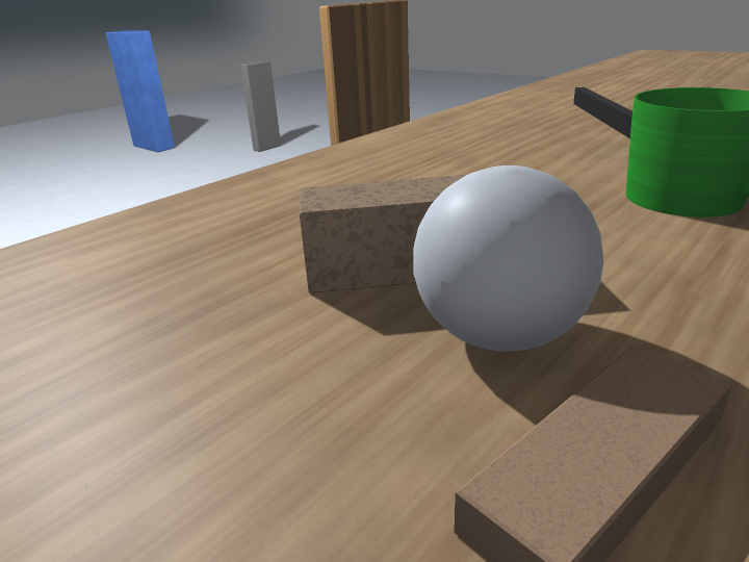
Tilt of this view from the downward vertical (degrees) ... 62 deg
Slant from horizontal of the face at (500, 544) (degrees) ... 90 deg
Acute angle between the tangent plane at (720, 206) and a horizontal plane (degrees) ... 85 deg
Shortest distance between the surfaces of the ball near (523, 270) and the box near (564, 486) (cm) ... 1.7 centimeters
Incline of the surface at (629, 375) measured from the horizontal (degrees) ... 0 deg
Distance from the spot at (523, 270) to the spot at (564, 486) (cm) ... 6.4 centimeters
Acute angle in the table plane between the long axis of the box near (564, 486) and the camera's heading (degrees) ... 50 deg
